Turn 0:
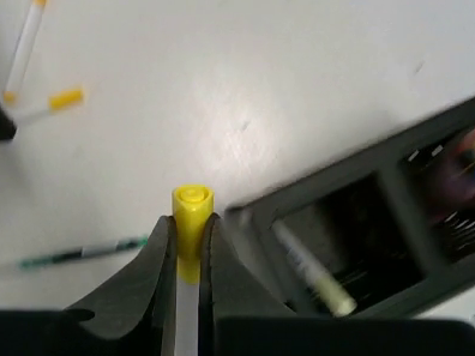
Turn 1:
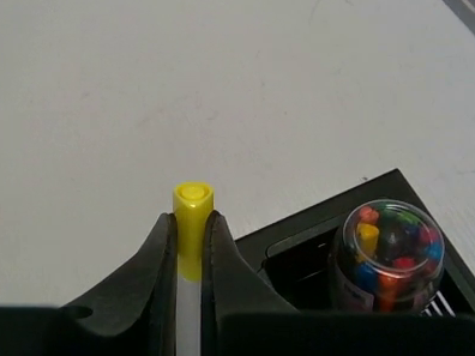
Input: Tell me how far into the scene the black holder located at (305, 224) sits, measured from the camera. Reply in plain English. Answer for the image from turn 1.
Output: 23.3 cm or so.
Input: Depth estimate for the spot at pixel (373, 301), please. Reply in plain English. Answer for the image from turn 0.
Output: Estimated at 30.6 cm.
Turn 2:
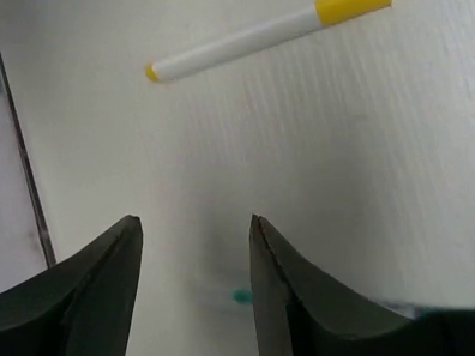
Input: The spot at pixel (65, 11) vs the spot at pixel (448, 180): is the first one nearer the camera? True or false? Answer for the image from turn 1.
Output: False.
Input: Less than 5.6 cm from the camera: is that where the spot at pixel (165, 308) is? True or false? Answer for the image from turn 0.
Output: False.
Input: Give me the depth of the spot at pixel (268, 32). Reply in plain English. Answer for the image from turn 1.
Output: 45.6 cm from the camera.
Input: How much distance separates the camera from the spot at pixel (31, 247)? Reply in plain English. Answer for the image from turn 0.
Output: That's 40.1 cm.
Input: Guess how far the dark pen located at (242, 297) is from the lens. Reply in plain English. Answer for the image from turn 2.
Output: Roughly 24.1 cm.
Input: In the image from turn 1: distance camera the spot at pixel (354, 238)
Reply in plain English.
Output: Its depth is about 20.5 cm.
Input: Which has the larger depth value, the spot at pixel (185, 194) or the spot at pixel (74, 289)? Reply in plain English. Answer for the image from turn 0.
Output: The spot at pixel (74, 289) is further away.
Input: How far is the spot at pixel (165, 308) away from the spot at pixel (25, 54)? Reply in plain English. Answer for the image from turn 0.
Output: It's about 39.5 cm.
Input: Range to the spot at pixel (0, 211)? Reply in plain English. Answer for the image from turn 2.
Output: Somewhere near 30.6 cm.
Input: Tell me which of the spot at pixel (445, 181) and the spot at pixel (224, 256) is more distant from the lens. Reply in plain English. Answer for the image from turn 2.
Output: The spot at pixel (224, 256) is deeper.
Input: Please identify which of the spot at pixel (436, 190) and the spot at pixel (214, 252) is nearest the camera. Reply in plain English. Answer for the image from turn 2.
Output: Closer: the spot at pixel (436, 190)
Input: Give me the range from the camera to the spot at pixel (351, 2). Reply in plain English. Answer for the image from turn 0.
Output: Depth: 45.3 cm.
